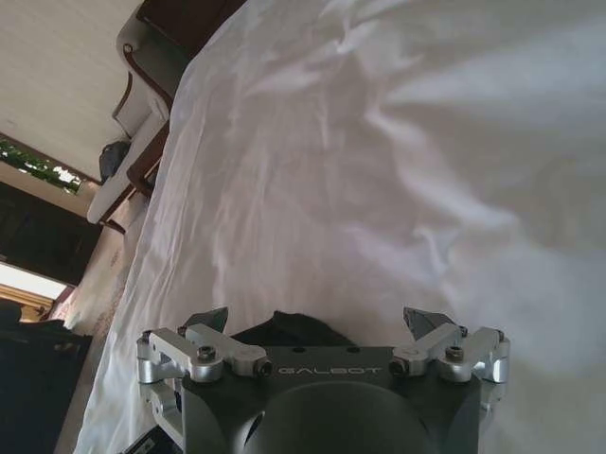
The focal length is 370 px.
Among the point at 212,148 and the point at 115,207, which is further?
the point at 115,207

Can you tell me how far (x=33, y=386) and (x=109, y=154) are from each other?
1943mm

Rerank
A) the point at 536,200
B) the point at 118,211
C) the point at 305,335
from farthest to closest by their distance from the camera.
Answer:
1. the point at 118,211
2. the point at 305,335
3. the point at 536,200

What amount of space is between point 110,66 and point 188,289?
11.058 ft

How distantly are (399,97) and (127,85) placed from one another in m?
3.54

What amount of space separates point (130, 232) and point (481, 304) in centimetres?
380.5

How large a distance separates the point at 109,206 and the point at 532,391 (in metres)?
3.76

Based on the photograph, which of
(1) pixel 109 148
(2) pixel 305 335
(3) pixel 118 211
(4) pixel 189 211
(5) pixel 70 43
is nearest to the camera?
(2) pixel 305 335

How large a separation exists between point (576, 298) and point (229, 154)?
551mm

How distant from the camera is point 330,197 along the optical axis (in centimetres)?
37.4

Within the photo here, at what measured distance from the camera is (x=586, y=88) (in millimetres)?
227

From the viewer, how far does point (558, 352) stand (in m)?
0.18

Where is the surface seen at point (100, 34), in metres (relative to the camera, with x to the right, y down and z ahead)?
(-1.598, -1.576, 2.958)

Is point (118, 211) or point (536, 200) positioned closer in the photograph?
point (536, 200)

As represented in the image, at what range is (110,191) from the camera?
3335 mm

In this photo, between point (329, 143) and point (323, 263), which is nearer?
point (323, 263)

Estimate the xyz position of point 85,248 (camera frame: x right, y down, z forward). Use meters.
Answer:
(-2.612, 0.230, 4.505)

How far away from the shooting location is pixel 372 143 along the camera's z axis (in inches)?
14.36

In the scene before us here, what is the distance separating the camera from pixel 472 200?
10.10 inches

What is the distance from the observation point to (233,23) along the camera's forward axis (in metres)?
1.11

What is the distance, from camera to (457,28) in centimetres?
33.1

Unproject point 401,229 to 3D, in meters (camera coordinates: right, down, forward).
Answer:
(0.082, 0.000, 0.296)

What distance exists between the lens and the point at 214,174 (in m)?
0.65
